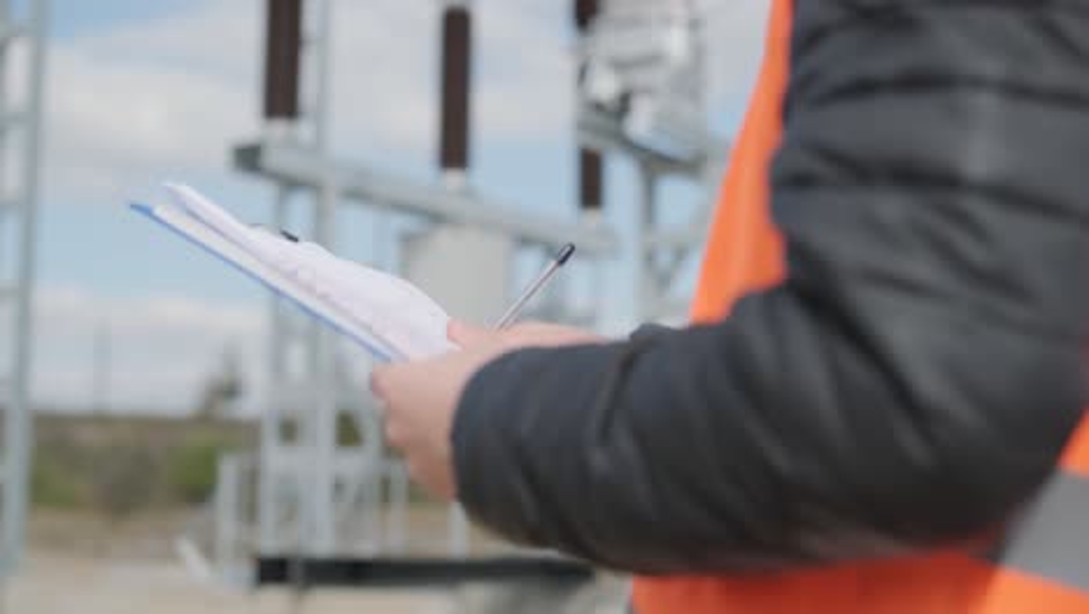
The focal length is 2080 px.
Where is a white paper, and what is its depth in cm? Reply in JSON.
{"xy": [336, 282], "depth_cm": 155.1}
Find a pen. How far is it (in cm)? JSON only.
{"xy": [536, 287], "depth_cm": 164.9}
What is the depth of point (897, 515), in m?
1.32
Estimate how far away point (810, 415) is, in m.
1.31
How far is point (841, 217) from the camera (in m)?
1.32
